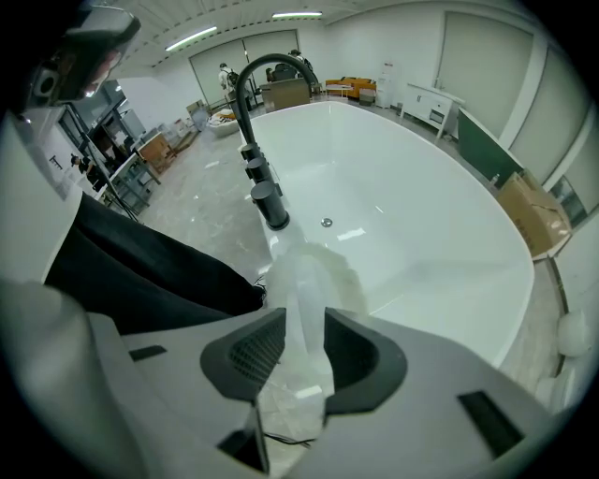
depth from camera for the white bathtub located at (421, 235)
Roughly 57.1 cm from the viewpoint.
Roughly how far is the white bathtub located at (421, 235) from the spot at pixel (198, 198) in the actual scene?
They're about 194.6 cm apart.
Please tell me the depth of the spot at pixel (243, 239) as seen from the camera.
The spot at pixel (243, 239) sits about 98.8 cm away.
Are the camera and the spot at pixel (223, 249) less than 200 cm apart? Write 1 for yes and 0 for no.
1
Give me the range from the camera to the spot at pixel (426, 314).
I'd estimate 47.1 cm.
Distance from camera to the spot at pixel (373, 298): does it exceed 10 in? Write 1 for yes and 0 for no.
1
